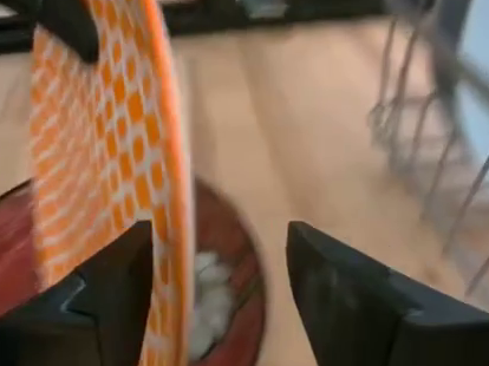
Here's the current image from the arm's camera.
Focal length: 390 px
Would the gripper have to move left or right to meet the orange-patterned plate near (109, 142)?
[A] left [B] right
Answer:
[A] left
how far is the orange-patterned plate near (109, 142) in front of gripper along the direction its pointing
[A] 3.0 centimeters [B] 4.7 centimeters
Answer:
[B] 4.7 centimeters
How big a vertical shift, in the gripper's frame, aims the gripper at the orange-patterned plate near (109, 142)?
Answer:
1.6 centimeters up
